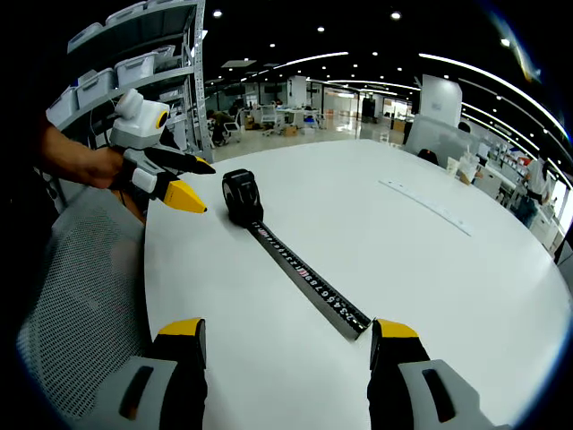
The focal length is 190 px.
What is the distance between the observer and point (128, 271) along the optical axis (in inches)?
8.94

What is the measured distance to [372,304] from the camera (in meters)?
0.197

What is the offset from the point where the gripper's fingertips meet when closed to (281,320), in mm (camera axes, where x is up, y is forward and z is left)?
(-36, 60, 12)

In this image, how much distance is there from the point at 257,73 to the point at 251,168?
18.895 ft

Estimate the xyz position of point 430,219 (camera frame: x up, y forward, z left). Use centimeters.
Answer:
(1.9, 33.6, -31.3)

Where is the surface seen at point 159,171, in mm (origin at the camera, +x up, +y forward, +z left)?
(62, 164, 140)

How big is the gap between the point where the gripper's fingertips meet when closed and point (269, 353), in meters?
0.070

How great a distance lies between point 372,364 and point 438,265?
0.855ft

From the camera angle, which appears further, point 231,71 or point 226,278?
point 231,71

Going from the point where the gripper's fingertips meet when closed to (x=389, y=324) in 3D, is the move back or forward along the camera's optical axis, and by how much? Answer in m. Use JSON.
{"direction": "back", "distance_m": 0.041}

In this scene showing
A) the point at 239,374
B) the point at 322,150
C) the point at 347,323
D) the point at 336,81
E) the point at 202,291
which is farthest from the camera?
the point at 336,81

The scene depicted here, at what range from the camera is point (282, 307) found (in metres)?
0.198

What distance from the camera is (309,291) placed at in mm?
206

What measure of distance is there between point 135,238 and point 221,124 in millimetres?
3619

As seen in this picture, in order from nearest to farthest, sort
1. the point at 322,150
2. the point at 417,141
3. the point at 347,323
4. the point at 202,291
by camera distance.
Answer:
the point at 347,323, the point at 202,291, the point at 322,150, the point at 417,141

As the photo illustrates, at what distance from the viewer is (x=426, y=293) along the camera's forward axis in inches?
7.83

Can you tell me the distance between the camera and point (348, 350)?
0.155 m

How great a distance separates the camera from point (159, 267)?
238 mm

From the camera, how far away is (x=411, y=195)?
1.376 feet

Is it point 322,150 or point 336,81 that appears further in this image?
point 336,81

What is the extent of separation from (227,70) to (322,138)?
134.53 inches

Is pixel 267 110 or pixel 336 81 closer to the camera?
pixel 267 110

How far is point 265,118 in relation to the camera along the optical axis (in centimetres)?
398.1

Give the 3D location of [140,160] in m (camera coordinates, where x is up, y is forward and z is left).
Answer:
(0.077, 0.156, 0.169)

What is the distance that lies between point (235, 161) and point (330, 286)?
54.5 cm

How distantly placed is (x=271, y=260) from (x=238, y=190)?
0.119m

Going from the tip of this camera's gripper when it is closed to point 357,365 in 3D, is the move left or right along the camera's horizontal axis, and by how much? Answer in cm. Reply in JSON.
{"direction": "right", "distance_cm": 6.3}
